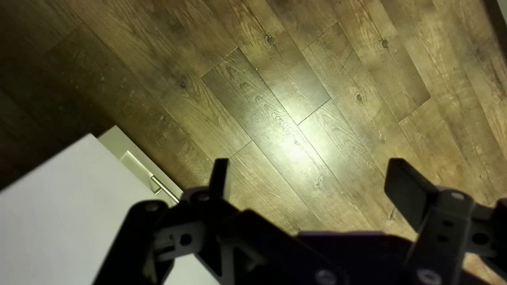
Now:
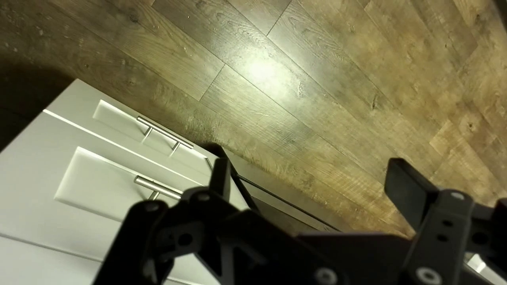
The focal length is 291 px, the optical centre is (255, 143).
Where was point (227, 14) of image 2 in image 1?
[266, 99]
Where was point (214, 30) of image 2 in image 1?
[250, 109]
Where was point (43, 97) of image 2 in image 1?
[83, 130]
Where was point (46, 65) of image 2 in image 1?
[96, 104]
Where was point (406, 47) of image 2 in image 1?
[437, 167]
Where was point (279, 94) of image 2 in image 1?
[297, 181]
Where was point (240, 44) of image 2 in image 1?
[270, 127]
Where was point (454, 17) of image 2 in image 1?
[494, 151]
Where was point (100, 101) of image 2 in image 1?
[126, 151]
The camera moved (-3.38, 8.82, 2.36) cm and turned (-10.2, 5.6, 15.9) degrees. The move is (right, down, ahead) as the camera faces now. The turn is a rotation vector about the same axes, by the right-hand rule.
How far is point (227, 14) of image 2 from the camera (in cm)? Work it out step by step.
Match in image 1: (266, 99)
Lens distortion: small
Corrected for the turn = (266, 99) rotated by (10.2, -5.6, -15.9) degrees = (217, 47)
Shift in y = 47 − 14 = 33 px
Pixels from centre = 47 − 143 = -96 px
Depth = (focal length × move down − pixels from centre × move ahead) ÷ shift = (291 × 8.82 − (-96) × 2.36) ÷ 33 = (2566.62 − (-226.56)) ÷ 33 = 2793.18 ÷ 33 = 84.6 cm
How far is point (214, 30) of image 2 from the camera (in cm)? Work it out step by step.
Match in image 1: (250, 109)
Lens distortion: small
Corrected for the turn = (250, 109) rotated by (10.2, -5.6, -15.9) degrees = (204, 62)
Shift in y = 62 − 30 = 32 px
Pixels from centre = 62 − 143 = -81 px
Depth = (focal length × move down − pixels from centre × move ahead) ÷ shift = (291 × 8.82 − (-81) × 2.36) ÷ 32 = (2566.62 − (-191.16)) ÷ 32 = 2757.78 ÷ 32 = 86.2 cm
